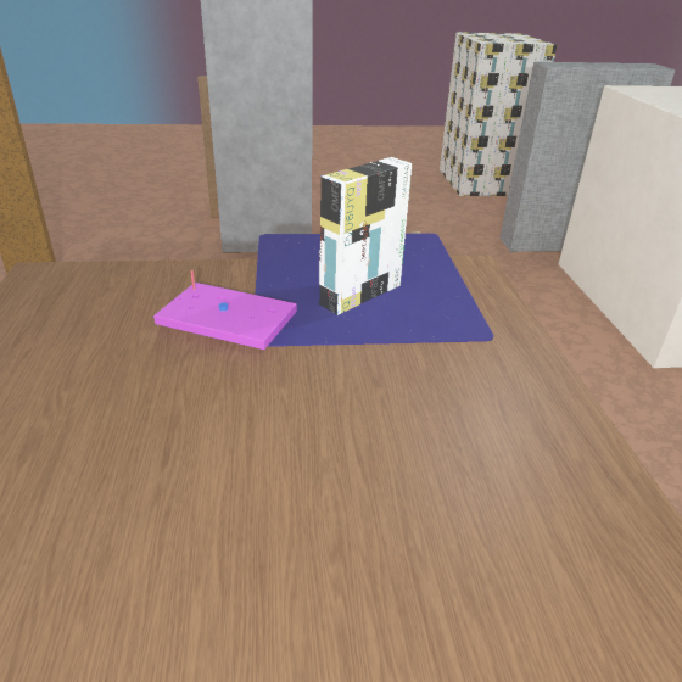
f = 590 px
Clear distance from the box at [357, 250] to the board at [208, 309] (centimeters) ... 4.3
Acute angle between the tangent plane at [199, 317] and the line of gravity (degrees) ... 90
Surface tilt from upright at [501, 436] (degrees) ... 90
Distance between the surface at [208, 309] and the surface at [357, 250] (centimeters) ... 24.9
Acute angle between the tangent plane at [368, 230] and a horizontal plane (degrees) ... 90
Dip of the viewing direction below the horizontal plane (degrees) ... 33
